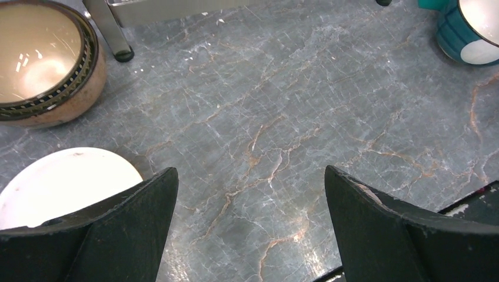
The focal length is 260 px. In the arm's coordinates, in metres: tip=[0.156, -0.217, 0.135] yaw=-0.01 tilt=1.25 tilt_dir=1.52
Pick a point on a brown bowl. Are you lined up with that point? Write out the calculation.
Brown bowl: pixel (52, 89)
Spot straight below the gripper: (237, 202)
Gap right in the picture ~ -0.162 m
Gap up in the picture ~ 0.083 m
Picture right, in the arm's axes = (cos(yaw), sin(yaw)) = (cos(-0.01), sin(-0.01)) = (1.000, -0.010)
Picture up, in the arm's axes = (-sin(yaw), cos(yaw)) = (0.010, 1.000)
Move = gap right * picture right + gap up * picture up = -0.162 * (1.000, -0.010) + 0.083 * (0.010, 1.000) = (-0.161, 0.085) m
Target = tip + move = (0.156, -0.217) + (-0.161, 0.085) = (-0.005, -0.132) m
Distance to move = sqrt((-0.161)**2 + 0.085**2) = 0.182 m
Lined up (within 0.02 m)? 0.182 >= 0.02, so no
